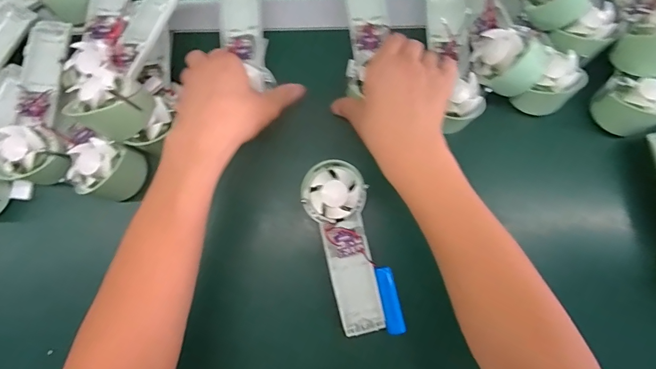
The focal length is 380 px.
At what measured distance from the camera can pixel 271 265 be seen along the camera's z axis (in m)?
0.46

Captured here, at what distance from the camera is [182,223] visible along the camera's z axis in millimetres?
295

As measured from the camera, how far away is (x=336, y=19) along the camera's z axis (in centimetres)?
44.2

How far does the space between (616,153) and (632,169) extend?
25 mm

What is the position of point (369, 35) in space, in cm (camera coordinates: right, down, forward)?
(4.5, -15.9, 41.0)

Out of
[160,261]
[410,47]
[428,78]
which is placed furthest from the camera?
[410,47]

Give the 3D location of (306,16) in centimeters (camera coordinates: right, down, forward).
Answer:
(-2.4, -19.4, 44.1)

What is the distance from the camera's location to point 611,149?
46.0cm

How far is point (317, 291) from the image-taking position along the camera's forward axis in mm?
452

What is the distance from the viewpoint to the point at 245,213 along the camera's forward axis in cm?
46.9

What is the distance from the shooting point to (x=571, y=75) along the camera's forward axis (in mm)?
380

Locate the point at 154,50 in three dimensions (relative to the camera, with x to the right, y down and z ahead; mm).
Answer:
(-188, -145, 413)

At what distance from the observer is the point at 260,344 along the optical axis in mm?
433

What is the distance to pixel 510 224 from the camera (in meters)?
0.60

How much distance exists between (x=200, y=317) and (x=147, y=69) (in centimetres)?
28.0

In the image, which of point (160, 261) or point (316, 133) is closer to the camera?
point (160, 261)

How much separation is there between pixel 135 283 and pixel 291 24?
0.32 m

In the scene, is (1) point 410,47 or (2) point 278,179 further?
(2) point 278,179

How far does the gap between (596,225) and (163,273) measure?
516 mm

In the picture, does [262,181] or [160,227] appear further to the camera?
[262,181]

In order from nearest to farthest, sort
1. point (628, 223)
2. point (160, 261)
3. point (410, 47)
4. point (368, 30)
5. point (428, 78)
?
point (160, 261)
point (428, 78)
point (410, 47)
point (368, 30)
point (628, 223)

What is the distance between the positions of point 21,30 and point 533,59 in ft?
1.79

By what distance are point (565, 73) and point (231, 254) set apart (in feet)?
1.35
